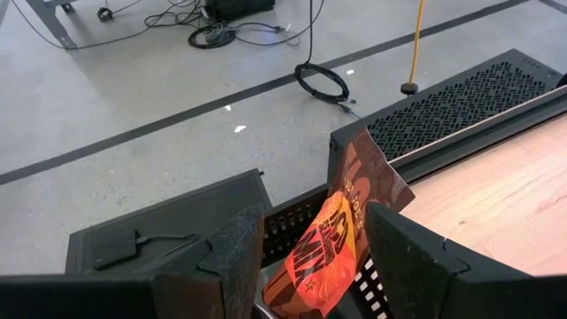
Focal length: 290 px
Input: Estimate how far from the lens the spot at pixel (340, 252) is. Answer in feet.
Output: 0.5 feet
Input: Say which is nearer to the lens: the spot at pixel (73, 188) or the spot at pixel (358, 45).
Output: the spot at pixel (73, 188)
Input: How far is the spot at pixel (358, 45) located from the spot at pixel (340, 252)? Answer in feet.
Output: 6.0 feet
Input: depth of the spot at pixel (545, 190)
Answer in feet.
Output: 0.8 feet
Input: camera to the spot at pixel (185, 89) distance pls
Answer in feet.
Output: 5.4 feet
